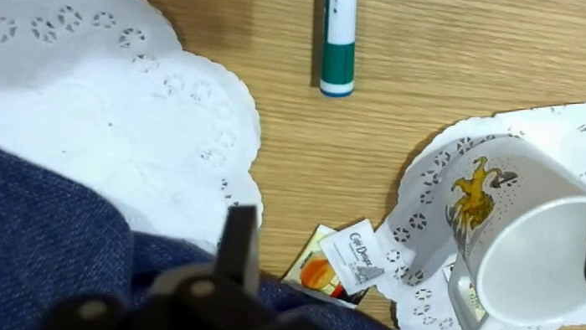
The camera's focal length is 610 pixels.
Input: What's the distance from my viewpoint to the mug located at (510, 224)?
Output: ~32.6 centimeters.
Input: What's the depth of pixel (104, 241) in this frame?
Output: ~36.3 centimeters.
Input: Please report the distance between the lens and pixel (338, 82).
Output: ~35.0 centimeters.
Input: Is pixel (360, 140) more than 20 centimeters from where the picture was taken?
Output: Yes.
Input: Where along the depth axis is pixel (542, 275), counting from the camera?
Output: ~38.0 centimeters.
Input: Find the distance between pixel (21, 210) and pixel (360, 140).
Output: ~20.6 centimeters.
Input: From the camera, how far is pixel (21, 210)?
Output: ~35.5 centimeters.
